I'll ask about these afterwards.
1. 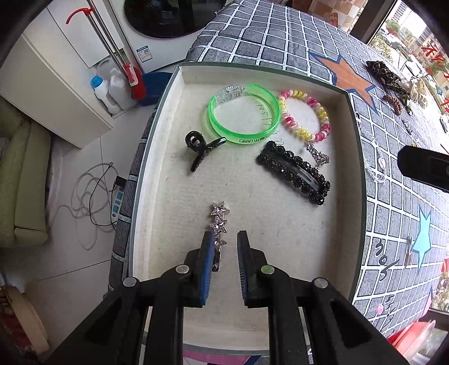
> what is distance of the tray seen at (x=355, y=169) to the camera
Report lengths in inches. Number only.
5.7
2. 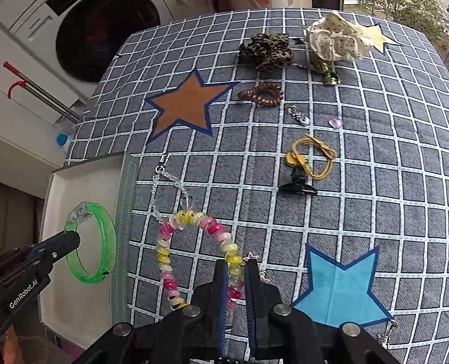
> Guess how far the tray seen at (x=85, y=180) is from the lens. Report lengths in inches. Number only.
13.6
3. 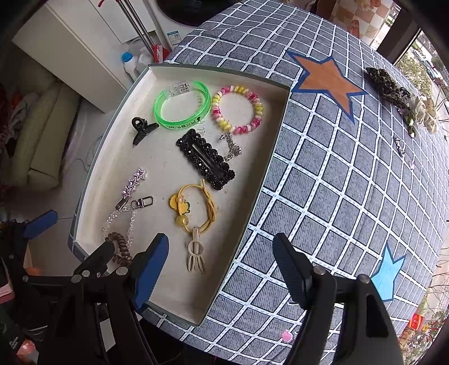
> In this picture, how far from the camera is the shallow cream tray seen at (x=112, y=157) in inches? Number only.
7.9
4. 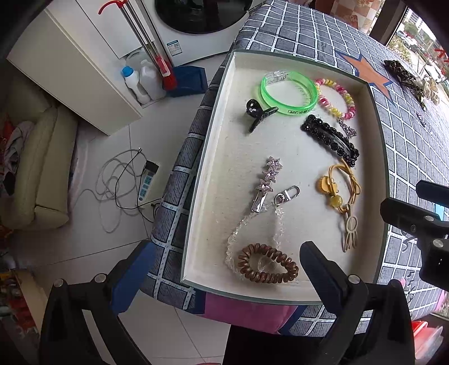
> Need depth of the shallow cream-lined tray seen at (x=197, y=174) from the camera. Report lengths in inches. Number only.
6.0
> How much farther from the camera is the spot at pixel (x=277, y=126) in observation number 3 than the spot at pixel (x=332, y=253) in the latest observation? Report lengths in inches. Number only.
1.0
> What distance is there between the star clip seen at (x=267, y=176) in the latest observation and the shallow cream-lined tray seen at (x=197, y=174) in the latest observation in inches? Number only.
2.7
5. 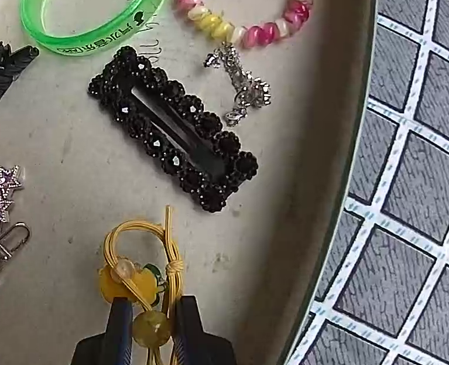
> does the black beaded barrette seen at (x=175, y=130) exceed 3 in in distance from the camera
yep
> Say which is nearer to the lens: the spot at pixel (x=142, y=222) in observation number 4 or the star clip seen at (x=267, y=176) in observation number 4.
star clip seen at (x=267, y=176) in observation number 4
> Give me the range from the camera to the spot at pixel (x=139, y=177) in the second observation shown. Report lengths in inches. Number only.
12.3
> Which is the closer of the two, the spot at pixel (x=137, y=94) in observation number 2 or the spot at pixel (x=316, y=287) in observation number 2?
spot at pixel (x=316, y=287) in observation number 2
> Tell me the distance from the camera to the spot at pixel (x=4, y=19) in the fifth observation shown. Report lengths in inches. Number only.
6.6
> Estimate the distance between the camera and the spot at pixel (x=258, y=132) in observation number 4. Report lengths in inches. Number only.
7.3
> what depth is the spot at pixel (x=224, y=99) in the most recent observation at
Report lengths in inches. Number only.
5.7
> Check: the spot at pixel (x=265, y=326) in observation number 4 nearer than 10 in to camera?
yep
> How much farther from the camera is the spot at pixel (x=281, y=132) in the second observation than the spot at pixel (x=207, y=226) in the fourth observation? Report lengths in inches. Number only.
4.0
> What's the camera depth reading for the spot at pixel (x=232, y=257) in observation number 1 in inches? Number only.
6.0
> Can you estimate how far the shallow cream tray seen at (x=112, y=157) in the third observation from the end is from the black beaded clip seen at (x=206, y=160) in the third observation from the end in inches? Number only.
5.3
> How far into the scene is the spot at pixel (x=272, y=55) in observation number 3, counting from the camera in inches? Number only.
7.7
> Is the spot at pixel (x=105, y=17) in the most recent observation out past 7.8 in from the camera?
nope
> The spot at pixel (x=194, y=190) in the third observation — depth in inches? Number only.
7.1
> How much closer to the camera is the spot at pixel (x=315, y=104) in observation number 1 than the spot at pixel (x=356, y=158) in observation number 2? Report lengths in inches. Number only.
2.5
